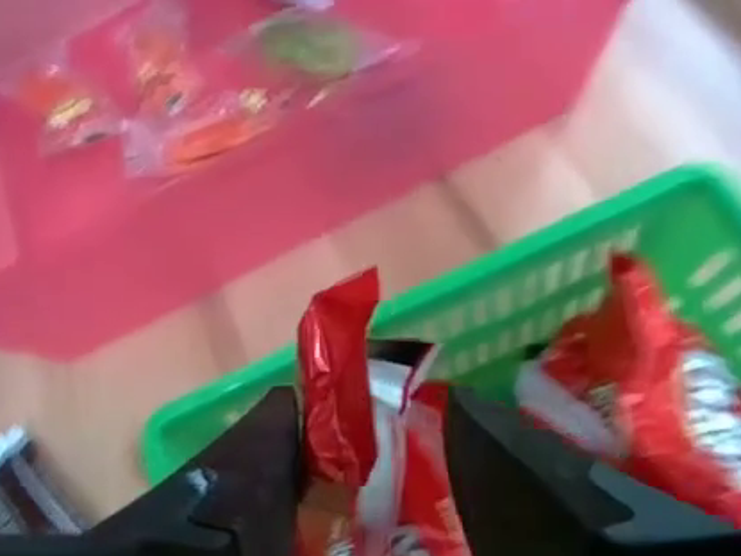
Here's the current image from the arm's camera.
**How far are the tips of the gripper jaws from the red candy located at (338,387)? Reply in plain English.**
1.4 cm in a straight line.

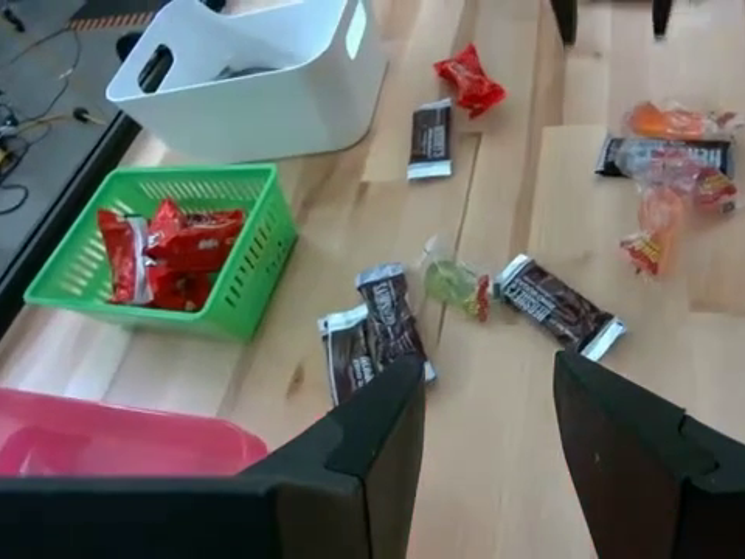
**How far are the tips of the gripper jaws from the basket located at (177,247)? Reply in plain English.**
26.4 cm in a straight line.

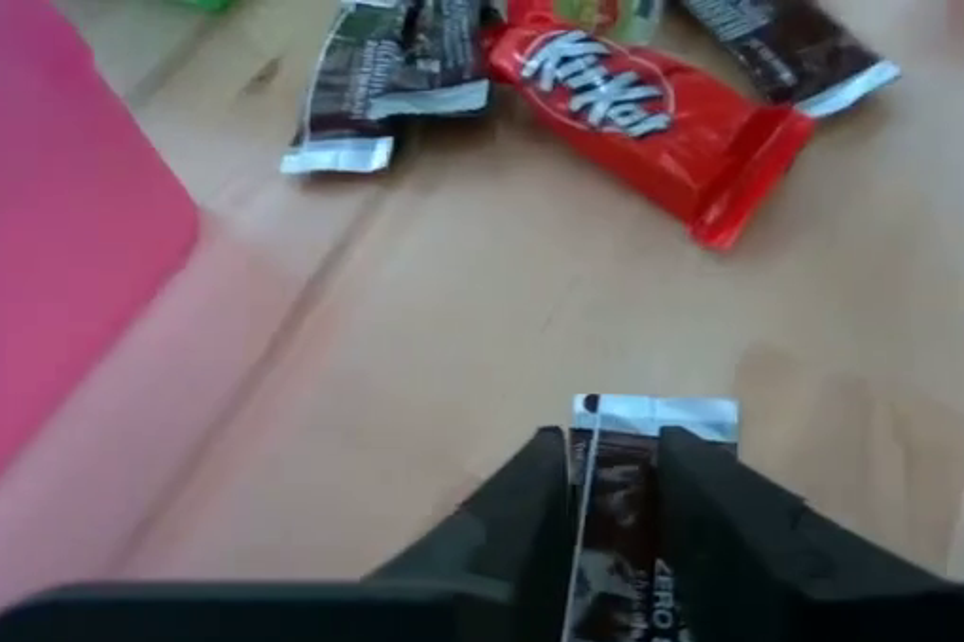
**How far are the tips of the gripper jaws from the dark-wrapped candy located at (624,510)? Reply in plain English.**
1.7 cm in a straight line.

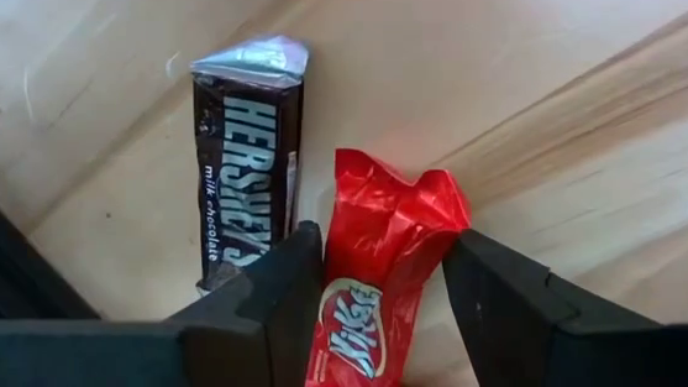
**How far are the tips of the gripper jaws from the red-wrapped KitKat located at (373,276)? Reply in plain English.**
1.7 cm in a straight line.

